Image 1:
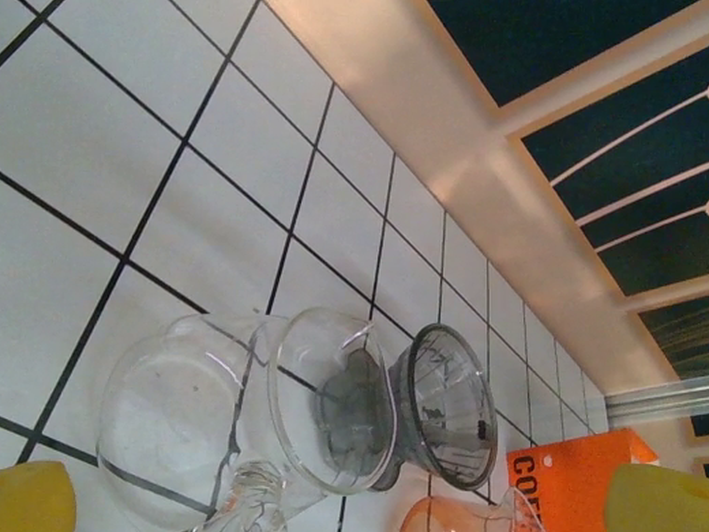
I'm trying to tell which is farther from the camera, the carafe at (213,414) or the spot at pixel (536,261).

spot at pixel (536,261)

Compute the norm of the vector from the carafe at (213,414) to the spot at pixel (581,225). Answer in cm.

49.8

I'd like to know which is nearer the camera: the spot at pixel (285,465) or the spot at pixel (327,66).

spot at pixel (285,465)

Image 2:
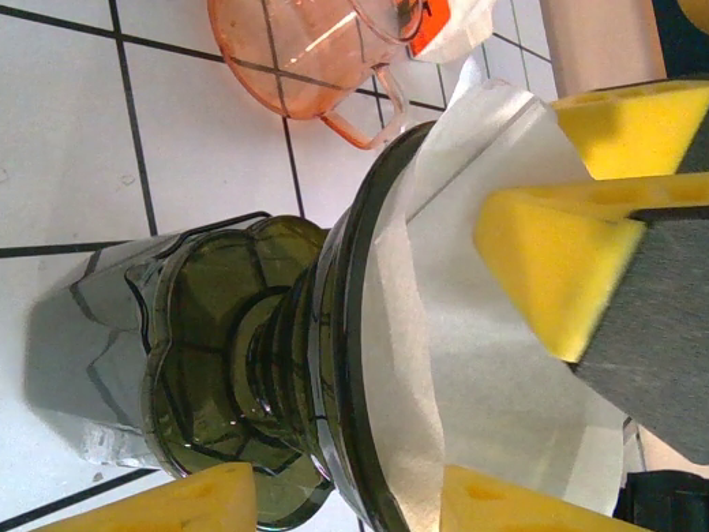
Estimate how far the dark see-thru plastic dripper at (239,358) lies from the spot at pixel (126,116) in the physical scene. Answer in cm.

15.5

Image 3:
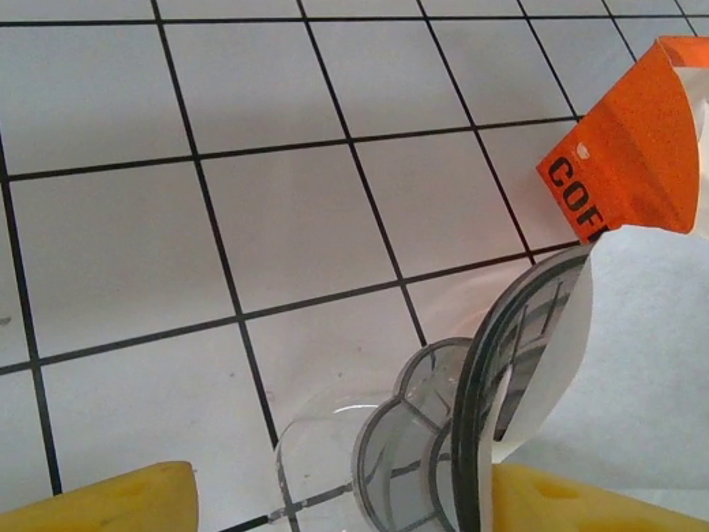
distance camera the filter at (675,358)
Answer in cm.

13.1

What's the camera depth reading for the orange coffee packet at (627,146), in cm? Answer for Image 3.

32.2

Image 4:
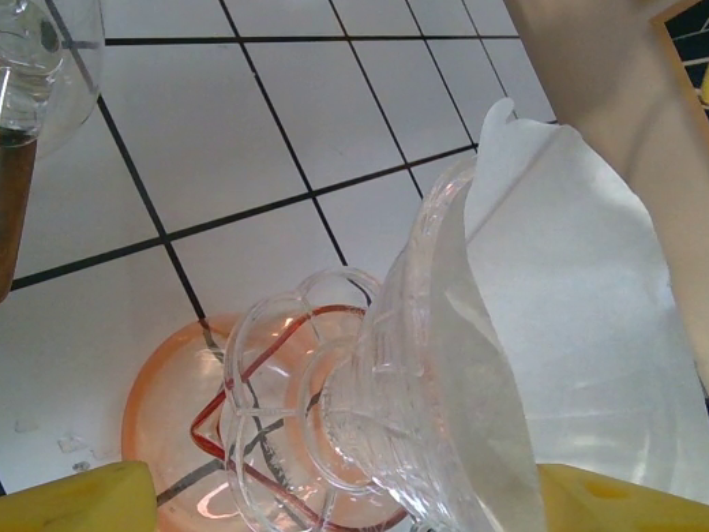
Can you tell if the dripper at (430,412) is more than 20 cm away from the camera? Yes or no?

No

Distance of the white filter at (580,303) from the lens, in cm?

15.1

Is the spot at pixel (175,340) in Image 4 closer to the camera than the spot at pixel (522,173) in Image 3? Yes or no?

Yes

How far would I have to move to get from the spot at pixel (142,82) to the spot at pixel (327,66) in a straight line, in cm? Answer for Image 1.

22.4

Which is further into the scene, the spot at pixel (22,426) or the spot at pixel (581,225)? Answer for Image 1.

spot at pixel (581,225)

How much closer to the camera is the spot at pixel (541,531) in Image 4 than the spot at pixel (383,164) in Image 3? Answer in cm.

27.1

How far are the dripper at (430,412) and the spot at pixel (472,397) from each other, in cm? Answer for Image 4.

0.8

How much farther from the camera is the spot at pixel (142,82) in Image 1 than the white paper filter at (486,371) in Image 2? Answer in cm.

20.9

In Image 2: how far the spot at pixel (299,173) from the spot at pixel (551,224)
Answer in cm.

23.6

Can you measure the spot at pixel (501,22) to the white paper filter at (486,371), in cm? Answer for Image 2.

57.9

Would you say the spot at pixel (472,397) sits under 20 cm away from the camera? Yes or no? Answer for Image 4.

Yes

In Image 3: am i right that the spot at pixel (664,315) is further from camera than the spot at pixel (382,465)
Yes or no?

No

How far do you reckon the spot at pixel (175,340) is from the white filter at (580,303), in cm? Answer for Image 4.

16.5

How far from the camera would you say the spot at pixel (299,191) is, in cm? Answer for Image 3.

32.7

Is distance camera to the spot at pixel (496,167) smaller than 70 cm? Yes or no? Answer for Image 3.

Yes

